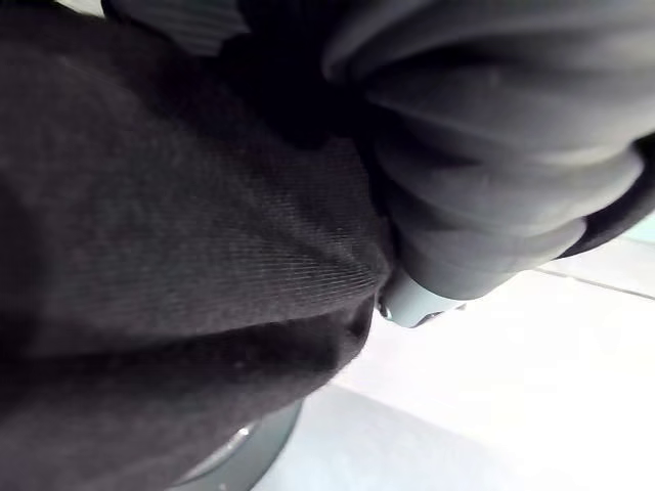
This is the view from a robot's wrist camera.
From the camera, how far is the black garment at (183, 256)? About 4.2cm from the camera.
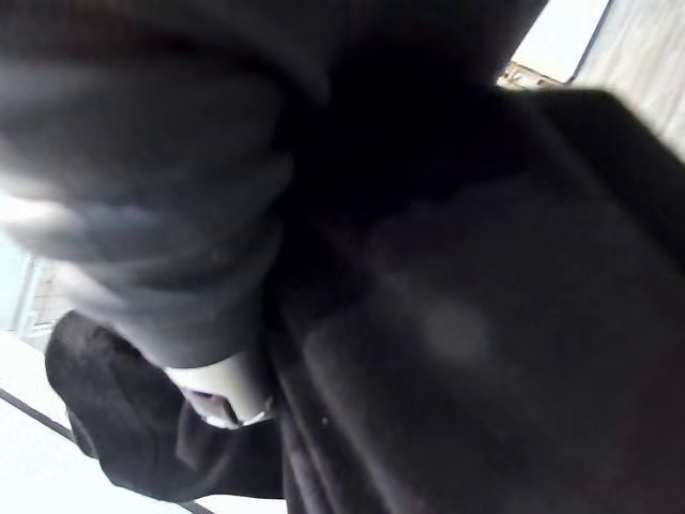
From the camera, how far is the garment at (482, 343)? About 6.7cm from the camera.
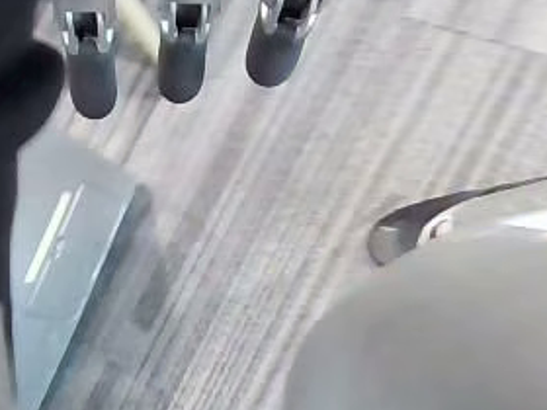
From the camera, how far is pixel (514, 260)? About 20.3cm from the camera.
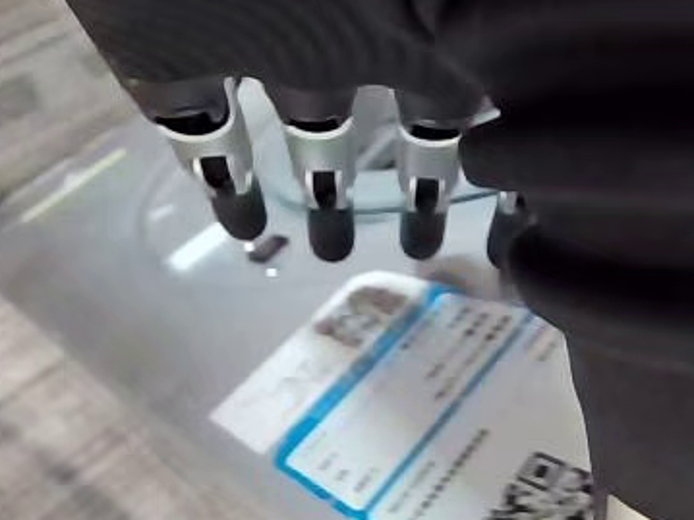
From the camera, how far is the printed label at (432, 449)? About 15.2cm from the camera.
